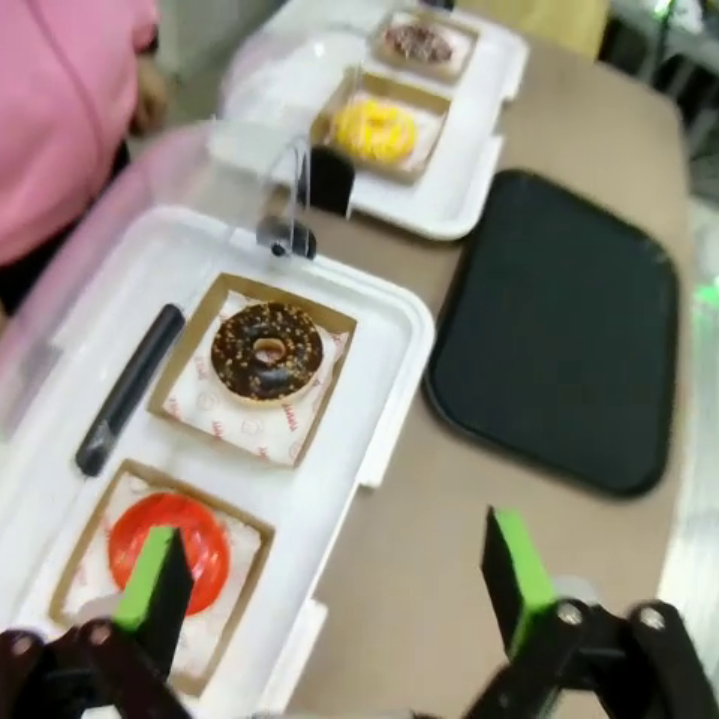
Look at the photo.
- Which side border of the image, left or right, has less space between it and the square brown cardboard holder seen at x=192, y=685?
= left
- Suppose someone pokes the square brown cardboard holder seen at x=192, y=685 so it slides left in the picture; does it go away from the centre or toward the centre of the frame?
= away from the centre
